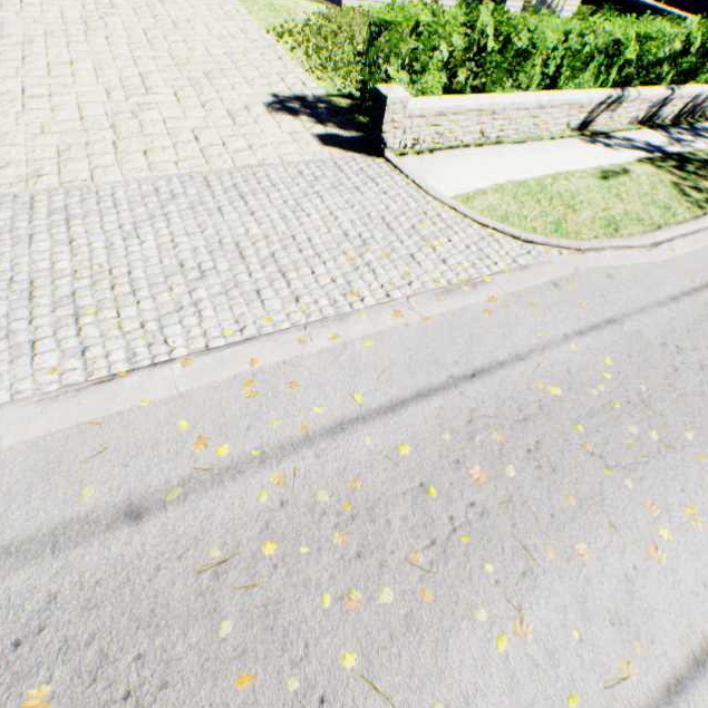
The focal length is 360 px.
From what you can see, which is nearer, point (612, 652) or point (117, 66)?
point (612, 652)

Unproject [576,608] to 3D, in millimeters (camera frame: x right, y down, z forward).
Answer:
(1701, 1939, 2720)

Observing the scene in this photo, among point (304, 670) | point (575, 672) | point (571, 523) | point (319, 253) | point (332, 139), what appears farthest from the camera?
point (332, 139)

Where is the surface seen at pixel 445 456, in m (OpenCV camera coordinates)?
(0.84, 0.94, 3.27)

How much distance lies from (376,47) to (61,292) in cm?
658

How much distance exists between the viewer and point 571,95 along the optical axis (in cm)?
733

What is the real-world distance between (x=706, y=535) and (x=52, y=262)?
7.00 metres

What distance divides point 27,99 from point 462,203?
24.1 ft

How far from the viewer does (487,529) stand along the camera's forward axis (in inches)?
117

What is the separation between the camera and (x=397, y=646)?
245 cm

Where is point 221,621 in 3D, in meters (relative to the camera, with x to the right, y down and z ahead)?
(-0.89, 1.79, 2.39)

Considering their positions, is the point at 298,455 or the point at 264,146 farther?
the point at 264,146

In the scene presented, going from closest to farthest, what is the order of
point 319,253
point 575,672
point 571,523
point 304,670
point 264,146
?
1. point 304,670
2. point 575,672
3. point 571,523
4. point 319,253
5. point 264,146

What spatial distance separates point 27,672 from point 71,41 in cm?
1072

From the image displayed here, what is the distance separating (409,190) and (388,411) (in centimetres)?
403

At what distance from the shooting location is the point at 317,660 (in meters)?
2.35

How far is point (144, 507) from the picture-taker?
8.92 ft

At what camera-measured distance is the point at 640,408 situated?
12.8ft

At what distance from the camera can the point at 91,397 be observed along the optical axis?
313cm

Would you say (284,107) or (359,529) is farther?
(284,107)

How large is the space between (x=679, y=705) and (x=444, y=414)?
2518 millimetres

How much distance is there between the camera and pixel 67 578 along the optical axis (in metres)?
2.42

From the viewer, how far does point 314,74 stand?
8.14m
